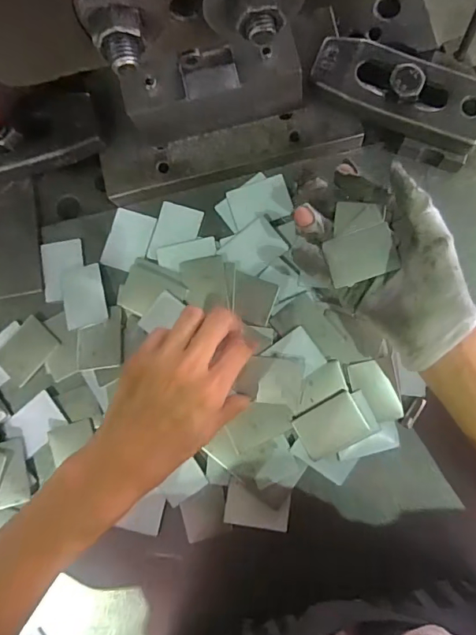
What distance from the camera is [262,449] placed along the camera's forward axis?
35.3 cm

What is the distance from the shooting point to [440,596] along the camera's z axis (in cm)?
31.2

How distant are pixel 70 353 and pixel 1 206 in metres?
0.134

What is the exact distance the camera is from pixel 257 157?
0.360 m

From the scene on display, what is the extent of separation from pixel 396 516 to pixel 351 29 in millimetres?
387

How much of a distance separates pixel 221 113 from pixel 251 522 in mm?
306

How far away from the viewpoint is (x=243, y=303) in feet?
1.189

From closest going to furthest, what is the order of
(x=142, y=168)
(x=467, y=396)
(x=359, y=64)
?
(x=467, y=396), (x=359, y=64), (x=142, y=168)

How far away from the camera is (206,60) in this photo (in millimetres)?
311

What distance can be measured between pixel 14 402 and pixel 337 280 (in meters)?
0.273

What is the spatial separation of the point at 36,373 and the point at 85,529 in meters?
0.166

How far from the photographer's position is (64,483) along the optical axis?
277 mm

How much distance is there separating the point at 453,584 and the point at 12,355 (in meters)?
0.374

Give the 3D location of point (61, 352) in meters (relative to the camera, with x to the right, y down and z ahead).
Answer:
(-0.137, 0.027, 0.387)

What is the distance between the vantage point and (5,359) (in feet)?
1.308

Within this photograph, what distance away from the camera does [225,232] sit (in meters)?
0.374

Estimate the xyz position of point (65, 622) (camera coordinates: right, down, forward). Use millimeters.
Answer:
(-130, 233, 381)

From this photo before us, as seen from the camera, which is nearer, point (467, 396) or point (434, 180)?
point (467, 396)

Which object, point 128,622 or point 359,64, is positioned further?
point 128,622

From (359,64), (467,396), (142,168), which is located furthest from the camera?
(142,168)

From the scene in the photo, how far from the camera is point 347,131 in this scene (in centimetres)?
34.7

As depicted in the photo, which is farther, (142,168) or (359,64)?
(142,168)

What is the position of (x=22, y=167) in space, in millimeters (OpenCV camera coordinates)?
(-160, -114, 368)
